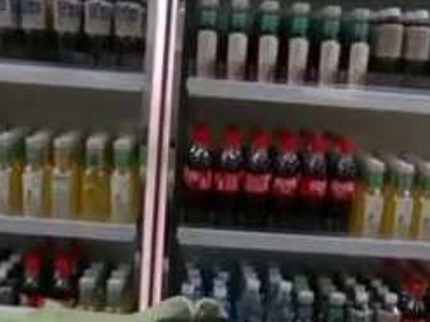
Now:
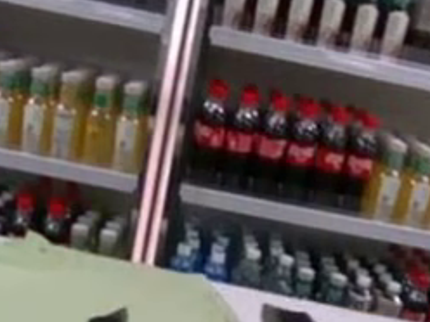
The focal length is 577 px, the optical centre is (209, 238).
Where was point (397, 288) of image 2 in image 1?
[395, 299]
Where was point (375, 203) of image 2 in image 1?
[362, 222]
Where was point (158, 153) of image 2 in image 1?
[152, 201]
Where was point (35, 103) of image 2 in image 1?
[32, 169]
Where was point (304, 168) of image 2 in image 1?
[290, 198]
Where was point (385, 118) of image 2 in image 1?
[361, 141]
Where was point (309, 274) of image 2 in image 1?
[309, 297]
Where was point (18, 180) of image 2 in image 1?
[23, 243]
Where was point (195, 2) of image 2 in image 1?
[169, 59]
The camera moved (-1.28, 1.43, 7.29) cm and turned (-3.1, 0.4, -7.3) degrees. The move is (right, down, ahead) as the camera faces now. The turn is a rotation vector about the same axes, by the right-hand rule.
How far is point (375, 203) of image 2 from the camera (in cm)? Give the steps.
Match in image 1: (362, 222)
Lens distortion: small
Corrected for the turn = (362, 222) rotated by (3.1, -0.4, 7.3) degrees = (361, 210)
Shift in x = 361 - 375 = -14 px
Pixels from centre = 361 - 209 = 152 px
Depth = (focal length * move right - pixels from centre * move ahead) / shift = (577 * (-1.28) - 152 * 7.29) / (-14) = (-738.56 - 1108.08) / (-14) = -1846.64 / (-14) = 131.9 cm
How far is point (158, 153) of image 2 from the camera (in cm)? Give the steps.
Match in image 1: (152, 201)
Lens distortion: small
Corrected for the turn = (152, 201) rotated by (3.1, -0.4, 7.3) degrees = (155, 162)
Shift in y = 162 - 153 = 9 px, too small to triangulate
Depth by eye ≈ 121.1 cm
